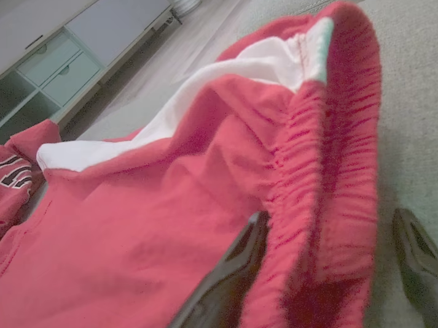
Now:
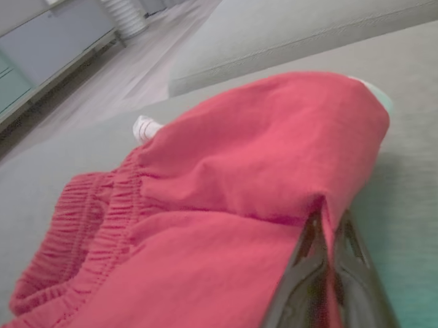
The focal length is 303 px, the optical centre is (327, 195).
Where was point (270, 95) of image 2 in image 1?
moved
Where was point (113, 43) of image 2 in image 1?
[170, 22]
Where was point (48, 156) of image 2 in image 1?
[129, 115]
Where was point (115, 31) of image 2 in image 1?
[171, 9]
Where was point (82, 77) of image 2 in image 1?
[144, 56]
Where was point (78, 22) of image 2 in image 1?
[137, 1]
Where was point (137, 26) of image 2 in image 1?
[191, 2]
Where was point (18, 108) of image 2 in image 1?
[91, 88]
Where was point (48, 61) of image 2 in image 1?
[113, 41]
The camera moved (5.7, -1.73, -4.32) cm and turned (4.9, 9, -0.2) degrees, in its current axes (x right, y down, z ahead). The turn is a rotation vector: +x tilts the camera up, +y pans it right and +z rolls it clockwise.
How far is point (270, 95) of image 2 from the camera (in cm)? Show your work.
Same point in image 1: it moved, so can't triangulate
Estimated depth ≈ 11.6 cm
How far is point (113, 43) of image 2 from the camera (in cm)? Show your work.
Same point in image 1: (170, 22)
Lens distortion: too large to triangulate
Estimated depth ≈ 273.3 cm
